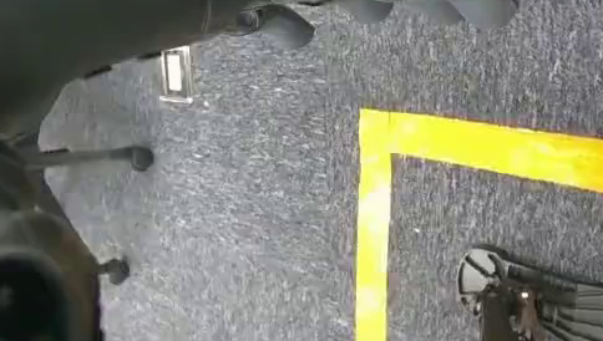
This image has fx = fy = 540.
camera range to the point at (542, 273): 23.2 inches
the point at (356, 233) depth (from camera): 31.2 inches
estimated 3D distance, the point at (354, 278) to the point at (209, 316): 16.5 inches
